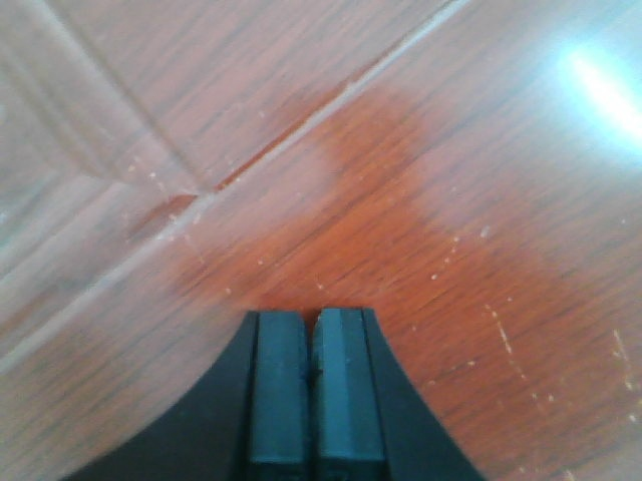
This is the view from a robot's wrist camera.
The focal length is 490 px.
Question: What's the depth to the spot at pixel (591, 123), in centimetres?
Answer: approx. 10.8 cm

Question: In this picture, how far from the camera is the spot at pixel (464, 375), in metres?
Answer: approx. 0.121 m

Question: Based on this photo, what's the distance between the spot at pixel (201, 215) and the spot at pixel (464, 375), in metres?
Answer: approx. 0.074 m

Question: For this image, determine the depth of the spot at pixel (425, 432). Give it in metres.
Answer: approx. 0.071 m

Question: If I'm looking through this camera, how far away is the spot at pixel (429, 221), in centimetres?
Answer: approx. 11.4 cm

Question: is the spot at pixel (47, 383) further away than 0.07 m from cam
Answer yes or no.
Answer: yes

